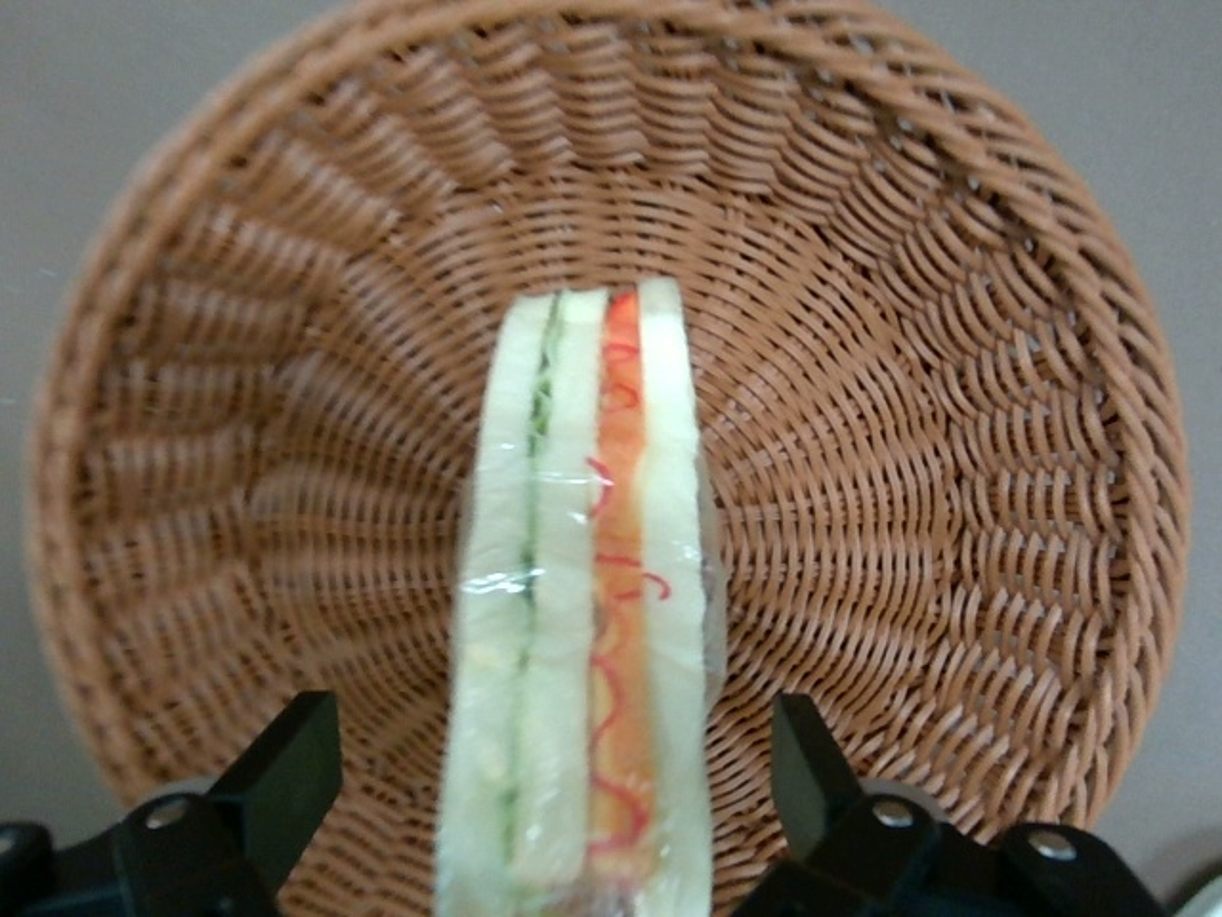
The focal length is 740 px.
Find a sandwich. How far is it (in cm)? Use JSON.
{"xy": [585, 556], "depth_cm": 14.5}
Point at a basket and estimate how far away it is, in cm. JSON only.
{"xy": [934, 381], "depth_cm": 21.7}
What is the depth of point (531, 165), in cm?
20.5
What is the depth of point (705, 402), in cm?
21.9
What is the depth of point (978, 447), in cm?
21.3
